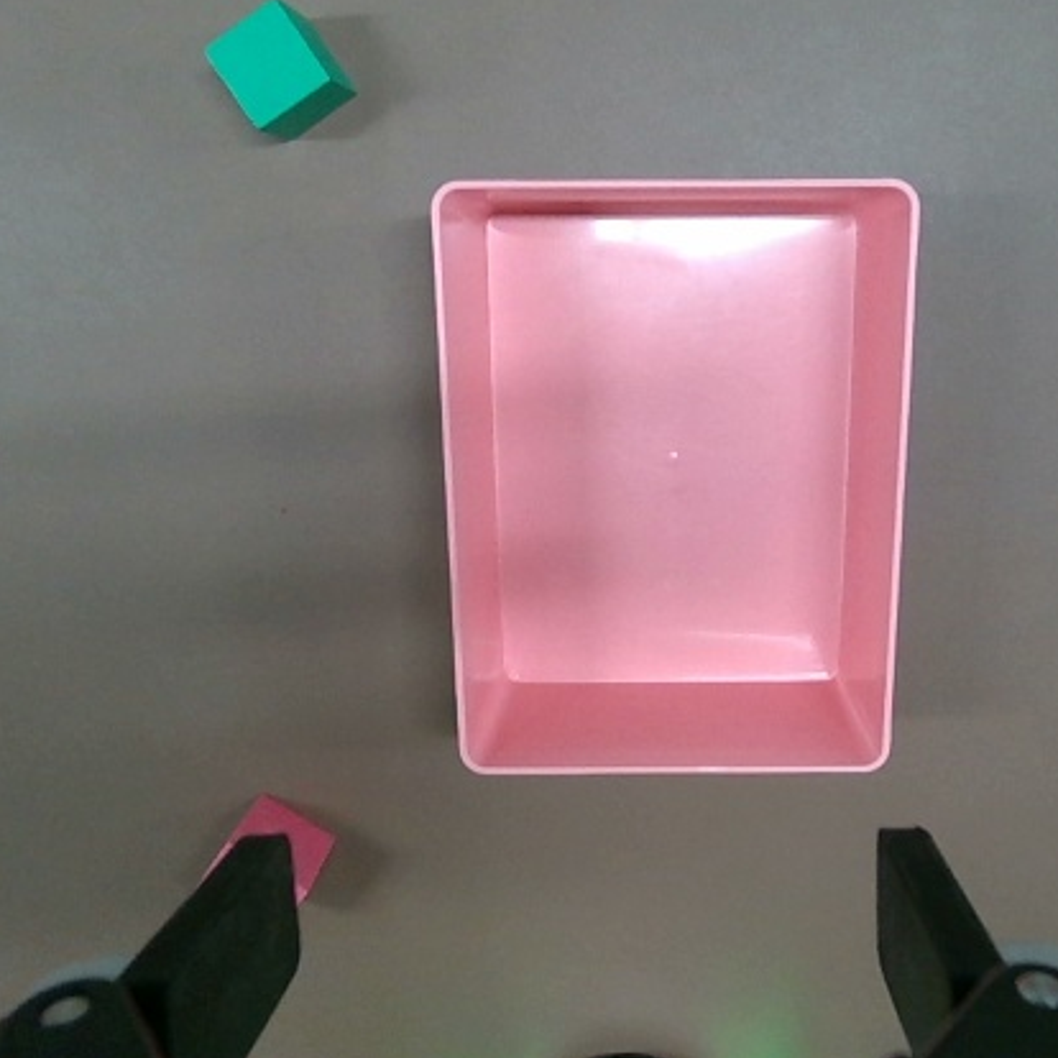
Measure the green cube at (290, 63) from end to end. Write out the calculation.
Physical size ≈ 5.6 cm
Edge pixels: (236, 101), (322, 41)
Apparent size = √((322 − 236)² + (101 − 41)²) = 105 px
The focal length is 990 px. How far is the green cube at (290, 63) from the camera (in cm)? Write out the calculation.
Distance = focal length × physical size / apparent size = 990 × 5.6 / 105 = 52.8 cm
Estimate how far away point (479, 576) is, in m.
0.583
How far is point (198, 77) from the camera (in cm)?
56.4
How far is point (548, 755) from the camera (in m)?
0.568
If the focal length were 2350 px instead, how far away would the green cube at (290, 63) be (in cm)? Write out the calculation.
Distance = focal length × physical size / apparent size = 2350 × 5.6 / 105 = 125.3 cm
